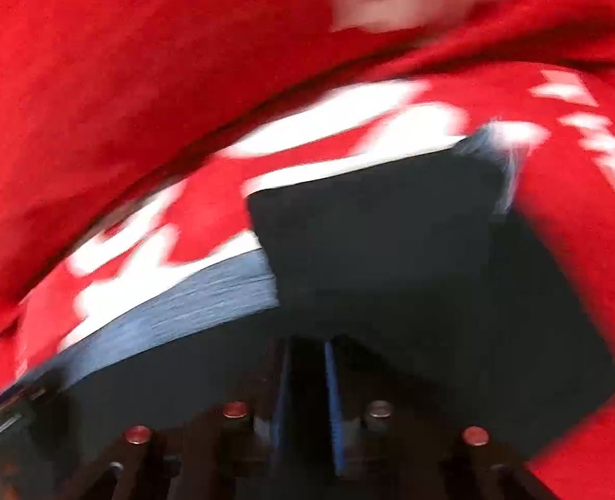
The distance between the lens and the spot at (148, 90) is 0.151 m.
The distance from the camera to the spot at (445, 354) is 0.118 m.
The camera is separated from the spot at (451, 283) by 0.132 m.
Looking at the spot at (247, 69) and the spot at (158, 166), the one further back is the spot at (158, 166).
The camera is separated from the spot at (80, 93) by 0.134 m.
